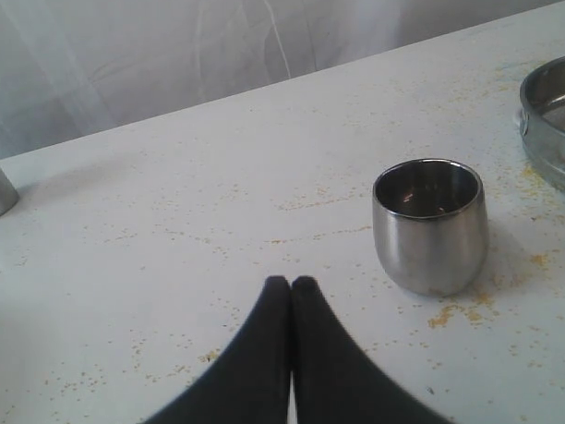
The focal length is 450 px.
Prompt: Which has the lower depth value, the surface at (109,131) or the surface at (15,299)? Answer in a sentence.
Response: Of the surface at (109,131) and the surface at (15,299), the one in front from the camera's view is the surface at (15,299).

Prompt: For the surface at (437,280) and the surface at (173,151), which is farther from the camera? Answer in a sentence.
Response: Of the surface at (437,280) and the surface at (173,151), the more distant from the viewpoint is the surface at (173,151).

Prompt: Judge whether the surface at (496,410) lies more than 40 cm away from the camera.
Response: No.

Prompt: Give me the range from the camera to the surface at (154,57). Answer in a sentence.
Response: The camera's distance to the surface at (154,57) comes out to 74.9 cm.

Prompt: What is the Euclidean distance between the surface at (496,410) and the surface at (431,6)? Answer in a sentence.
Response: The vector from the surface at (496,410) to the surface at (431,6) has a length of 67.1 cm.

Prompt: Work out how far the surface at (431,6) is from the camera's viewpoint. Answer in a sentence.
Response: The camera sees the surface at (431,6) at a depth of 73.6 cm.

